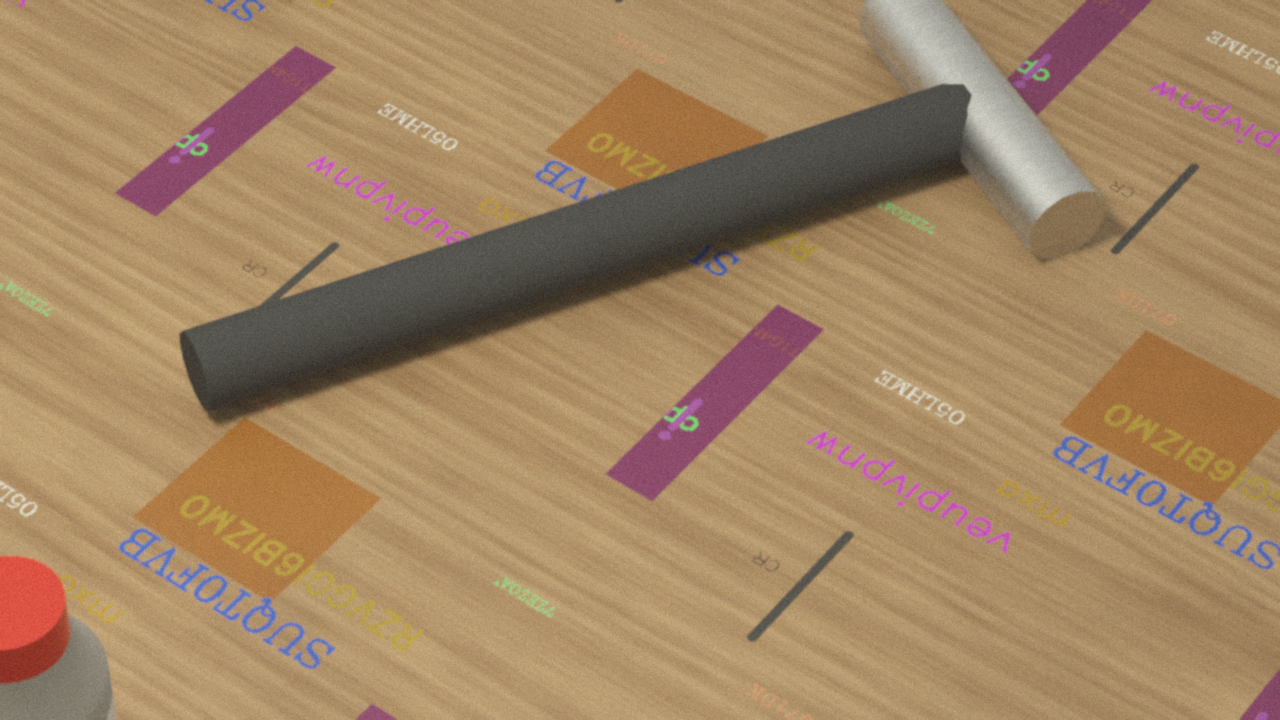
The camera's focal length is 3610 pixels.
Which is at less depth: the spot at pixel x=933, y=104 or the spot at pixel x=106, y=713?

The spot at pixel x=106, y=713

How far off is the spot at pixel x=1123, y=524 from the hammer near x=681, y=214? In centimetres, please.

16.4 centimeters

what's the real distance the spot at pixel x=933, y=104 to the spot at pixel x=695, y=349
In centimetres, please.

11.2 centimeters

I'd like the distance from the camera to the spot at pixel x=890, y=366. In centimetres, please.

107.3 centimeters

